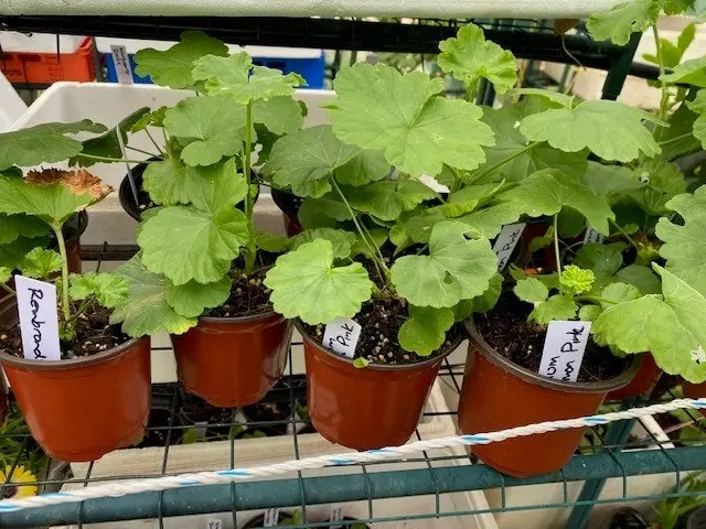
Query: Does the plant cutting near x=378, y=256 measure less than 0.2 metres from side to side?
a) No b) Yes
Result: b
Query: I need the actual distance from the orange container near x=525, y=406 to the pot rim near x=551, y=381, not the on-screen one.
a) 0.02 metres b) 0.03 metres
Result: b
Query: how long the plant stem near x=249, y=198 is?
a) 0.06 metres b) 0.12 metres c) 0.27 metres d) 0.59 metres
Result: b
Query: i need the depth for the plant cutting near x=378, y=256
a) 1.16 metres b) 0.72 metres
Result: b
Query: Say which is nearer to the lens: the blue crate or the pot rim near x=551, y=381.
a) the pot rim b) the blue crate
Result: a
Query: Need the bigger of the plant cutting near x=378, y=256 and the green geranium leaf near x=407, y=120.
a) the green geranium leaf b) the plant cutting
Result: b
